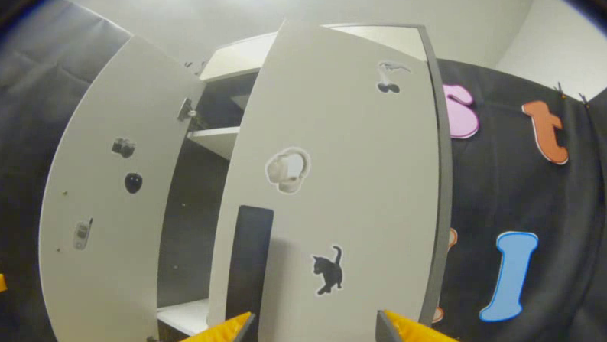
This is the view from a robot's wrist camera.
Report the depth value at point (x=479, y=136).
[a] 35 cm
[b] 104 cm
[c] 60 cm
[d] 20 cm
c
Report the depth value at point (x=330, y=183).
[a] 14 cm
[b] 50 cm
[c] 27 cm
c
Report the depth value at point (x=380, y=182).
[a] 13 cm
[b] 7 cm
[c] 27 cm
[d] 3 cm
c
Report the depth value at point (x=373, y=99).
[a] 14 cm
[b] 3 cm
[c] 7 cm
[d] 30 cm
d
Report the depth value at point (x=250, y=151).
[a] 116 cm
[b] 26 cm
[c] 55 cm
b
Report the depth value at point (x=475, y=274).
[a] 76 cm
[b] 49 cm
b
Need depth of point (x=236, y=56) from the camera.
[a] 14 cm
[b] 27 cm
[c] 53 cm
c
